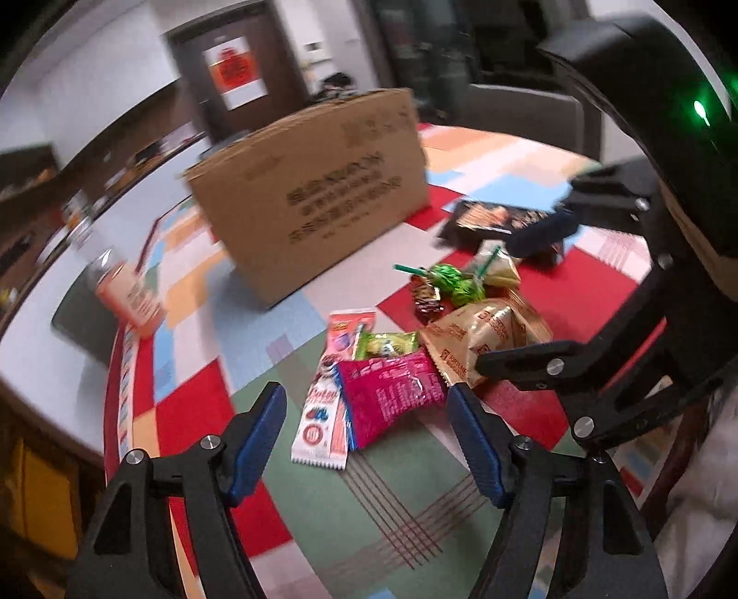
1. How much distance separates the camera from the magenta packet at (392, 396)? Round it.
Approx. 0.15 m
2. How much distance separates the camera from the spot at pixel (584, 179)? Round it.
Approx. 0.12 m
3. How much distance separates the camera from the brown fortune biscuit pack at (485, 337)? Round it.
Approx. 0.15 m
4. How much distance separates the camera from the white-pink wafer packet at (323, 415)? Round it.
Approx. 0.17 m
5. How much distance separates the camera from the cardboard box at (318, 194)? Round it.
Approx. 0.23 m
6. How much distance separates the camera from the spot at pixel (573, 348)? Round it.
Approx. 0.08 m
